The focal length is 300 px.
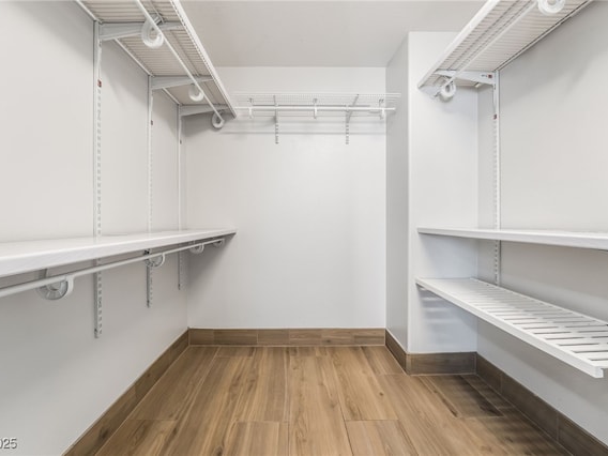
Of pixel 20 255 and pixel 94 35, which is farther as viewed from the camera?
pixel 94 35

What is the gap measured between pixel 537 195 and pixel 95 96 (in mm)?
2010

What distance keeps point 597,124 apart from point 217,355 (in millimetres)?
2333

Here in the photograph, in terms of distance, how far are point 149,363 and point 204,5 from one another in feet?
6.45

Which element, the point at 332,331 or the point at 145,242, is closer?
the point at 145,242

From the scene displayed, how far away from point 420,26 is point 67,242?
2079 mm

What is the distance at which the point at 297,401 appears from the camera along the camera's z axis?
153 cm

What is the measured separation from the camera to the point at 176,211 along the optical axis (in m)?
2.05

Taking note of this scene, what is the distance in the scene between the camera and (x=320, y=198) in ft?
7.44

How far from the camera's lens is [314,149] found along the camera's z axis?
7.40 ft

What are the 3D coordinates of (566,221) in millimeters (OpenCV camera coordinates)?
(1109, -29, 1289)

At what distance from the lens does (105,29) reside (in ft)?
3.99

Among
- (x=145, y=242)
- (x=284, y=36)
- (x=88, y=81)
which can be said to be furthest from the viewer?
(x=284, y=36)

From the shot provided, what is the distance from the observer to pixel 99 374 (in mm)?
1222

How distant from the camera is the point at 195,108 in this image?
207 centimetres

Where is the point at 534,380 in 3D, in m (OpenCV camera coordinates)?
(1.08, 0.72, 1.43)

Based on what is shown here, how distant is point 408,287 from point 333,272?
0.58 meters

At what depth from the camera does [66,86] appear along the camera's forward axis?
1.06m

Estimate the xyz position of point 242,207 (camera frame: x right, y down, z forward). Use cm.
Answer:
(-47, -16, 226)

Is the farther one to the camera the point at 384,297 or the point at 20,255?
the point at 384,297

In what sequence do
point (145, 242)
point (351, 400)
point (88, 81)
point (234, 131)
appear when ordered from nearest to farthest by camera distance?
point (145, 242), point (88, 81), point (351, 400), point (234, 131)

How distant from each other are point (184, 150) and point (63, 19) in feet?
3.85

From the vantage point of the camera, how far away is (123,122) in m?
1.41
